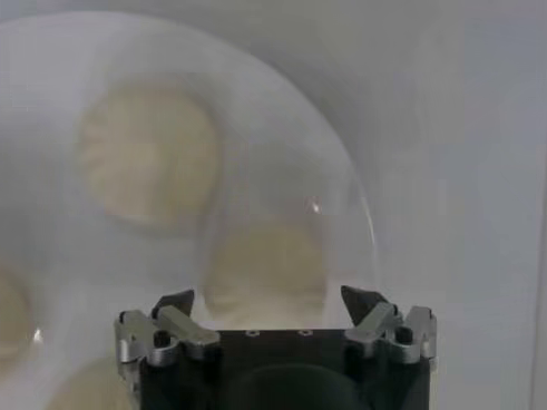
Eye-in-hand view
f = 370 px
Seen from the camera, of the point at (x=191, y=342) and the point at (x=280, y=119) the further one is the point at (x=280, y=119).
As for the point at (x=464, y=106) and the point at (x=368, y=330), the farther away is the point at (x=464, y=106).
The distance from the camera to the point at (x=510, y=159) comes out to 32.3 cm.
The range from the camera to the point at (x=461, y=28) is 30.5 cm.
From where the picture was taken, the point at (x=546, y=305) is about 33.4 cm away.
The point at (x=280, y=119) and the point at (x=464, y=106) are 16.9 cm apart.
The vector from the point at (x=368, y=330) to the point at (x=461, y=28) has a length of 26.8 cm.
